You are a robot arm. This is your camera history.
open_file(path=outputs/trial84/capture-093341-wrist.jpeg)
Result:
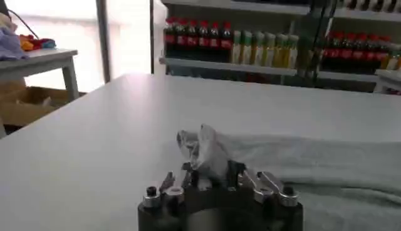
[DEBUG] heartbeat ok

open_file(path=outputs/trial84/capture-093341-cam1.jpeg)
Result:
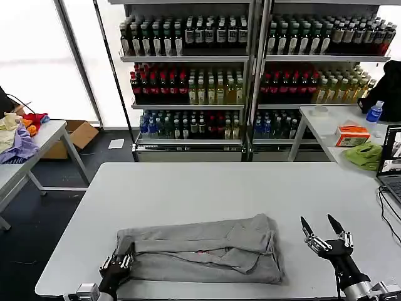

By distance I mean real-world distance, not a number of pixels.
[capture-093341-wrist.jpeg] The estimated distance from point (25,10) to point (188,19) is 1.62 m.
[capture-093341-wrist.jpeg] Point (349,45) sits 1.28 m from the camera.
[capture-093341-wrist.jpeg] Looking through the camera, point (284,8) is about 1.20 m away.
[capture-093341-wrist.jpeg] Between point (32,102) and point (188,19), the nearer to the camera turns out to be point (188,19).
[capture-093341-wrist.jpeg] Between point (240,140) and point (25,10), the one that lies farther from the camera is point (25,10).
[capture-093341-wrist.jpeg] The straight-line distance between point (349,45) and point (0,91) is 2.82 m.
